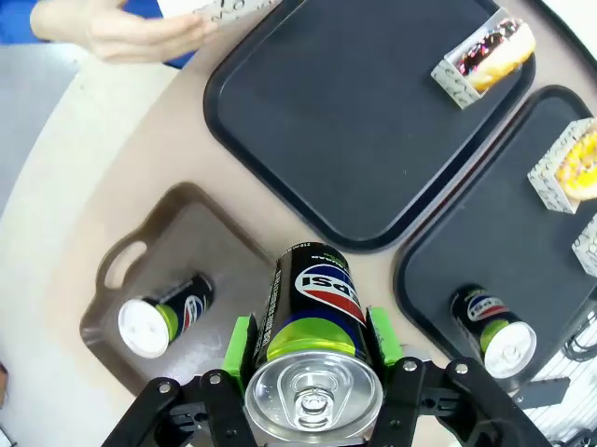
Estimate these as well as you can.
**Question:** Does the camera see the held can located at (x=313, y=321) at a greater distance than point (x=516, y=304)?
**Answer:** No.

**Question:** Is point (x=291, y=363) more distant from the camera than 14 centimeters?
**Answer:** No.

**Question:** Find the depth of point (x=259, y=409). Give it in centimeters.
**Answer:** 10.5 centimeters from the camera.

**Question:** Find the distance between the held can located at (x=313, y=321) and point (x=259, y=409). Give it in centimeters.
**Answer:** Just about 3.7 centimeters.

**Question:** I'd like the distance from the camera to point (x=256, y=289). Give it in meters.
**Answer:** Depth: 0.365 meters.

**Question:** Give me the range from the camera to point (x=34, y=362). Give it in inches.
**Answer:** Close to 17.5 inches.

